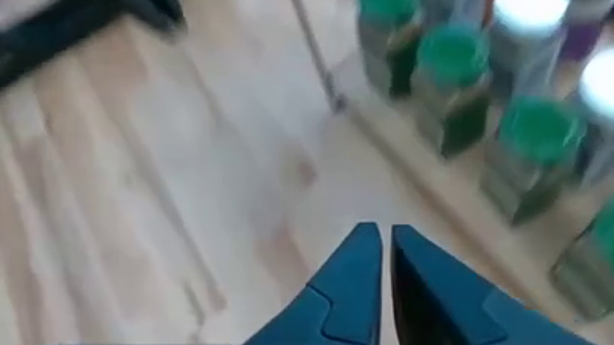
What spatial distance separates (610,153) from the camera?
29.6 cm

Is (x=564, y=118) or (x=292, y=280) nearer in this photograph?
(x=564, y=118)

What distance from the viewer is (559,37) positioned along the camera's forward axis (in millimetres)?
308

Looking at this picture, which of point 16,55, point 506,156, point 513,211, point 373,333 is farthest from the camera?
point 16,55

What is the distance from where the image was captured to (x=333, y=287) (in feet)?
0.243

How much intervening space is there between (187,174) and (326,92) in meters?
0.161

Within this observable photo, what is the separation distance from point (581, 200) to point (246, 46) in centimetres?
37.2

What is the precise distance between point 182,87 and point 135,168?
0.103 metres

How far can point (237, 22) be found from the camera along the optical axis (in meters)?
0.574

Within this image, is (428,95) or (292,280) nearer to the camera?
(428,95)

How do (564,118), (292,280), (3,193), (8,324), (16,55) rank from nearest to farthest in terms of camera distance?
(564,118)
(292,280)
(8,324)
(3,193)
(16,55)

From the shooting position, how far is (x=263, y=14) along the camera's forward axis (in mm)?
570

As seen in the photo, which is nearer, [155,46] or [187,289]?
[187,289]

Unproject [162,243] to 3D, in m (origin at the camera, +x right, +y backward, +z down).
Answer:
(-0.133, -0.473, 0.066)

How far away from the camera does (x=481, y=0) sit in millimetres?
353

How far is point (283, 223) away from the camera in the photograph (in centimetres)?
45.1

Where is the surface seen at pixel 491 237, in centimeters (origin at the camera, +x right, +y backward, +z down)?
(14.9, -39.1, 5.2)

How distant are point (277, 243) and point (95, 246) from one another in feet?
0.599

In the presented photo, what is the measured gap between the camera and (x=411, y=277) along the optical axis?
0.081 m

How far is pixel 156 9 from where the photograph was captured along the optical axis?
0.314 metres

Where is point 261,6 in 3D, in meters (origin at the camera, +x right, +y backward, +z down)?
(-0.052, -0.576, -0.193)

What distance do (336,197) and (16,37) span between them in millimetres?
431

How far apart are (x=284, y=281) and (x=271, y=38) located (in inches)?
10.70
